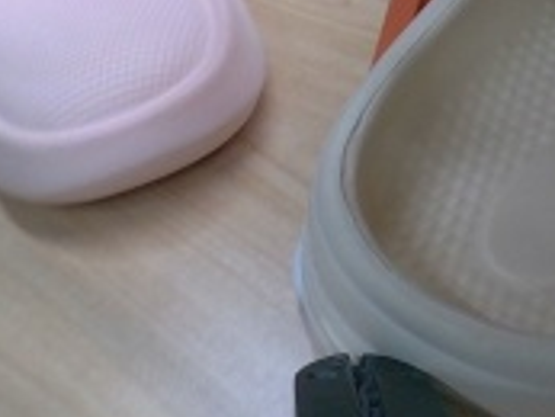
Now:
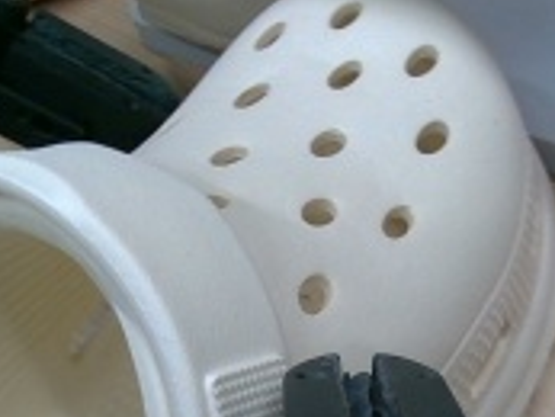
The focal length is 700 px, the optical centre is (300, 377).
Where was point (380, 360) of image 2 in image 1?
moved
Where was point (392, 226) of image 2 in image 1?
out of view
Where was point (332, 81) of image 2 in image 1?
out of view
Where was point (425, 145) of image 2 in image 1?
out of view
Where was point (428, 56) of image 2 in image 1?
out of view
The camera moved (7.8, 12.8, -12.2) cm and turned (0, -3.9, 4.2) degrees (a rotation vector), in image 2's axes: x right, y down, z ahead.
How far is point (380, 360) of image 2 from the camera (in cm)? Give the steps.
Same point in image 1: it moved, so can't triangulate
Estimated depth ~ 10.5 cm
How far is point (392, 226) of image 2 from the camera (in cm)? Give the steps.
Same point in image 1: out of view, so can't triangulate
Estimated depth ~ 13.2 cm
